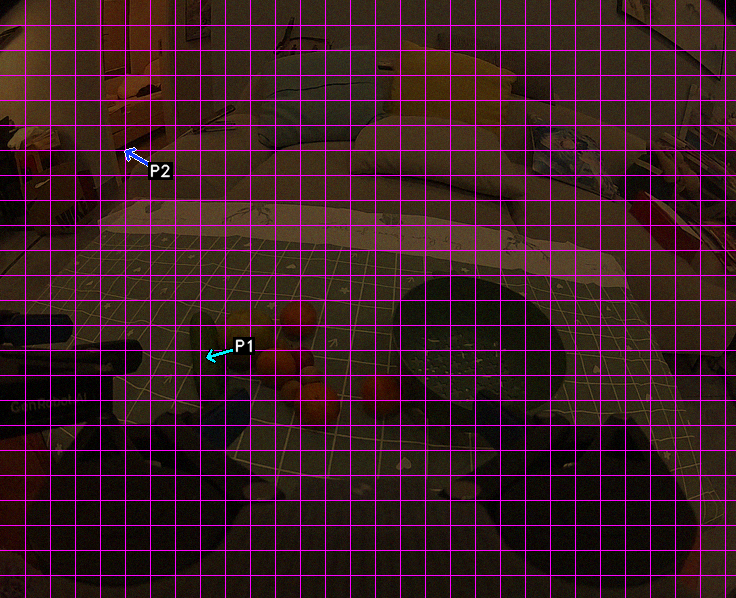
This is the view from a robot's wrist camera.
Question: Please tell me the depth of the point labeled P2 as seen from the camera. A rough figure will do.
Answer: 259cm

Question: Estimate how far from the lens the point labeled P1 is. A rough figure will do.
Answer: 36cm

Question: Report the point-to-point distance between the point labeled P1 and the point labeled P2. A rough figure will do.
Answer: 355cm

